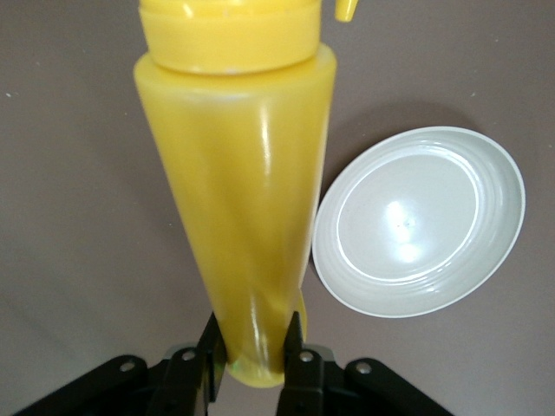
<question>Looking at the plate, how wide is it?</question>
<answer>Approximately 19.5 cm.</answer>
<question>Could you estimate how far the yellow squeeze bottle is from the camera?</question>
<answer>Approximately 6.6 cm.</answer>
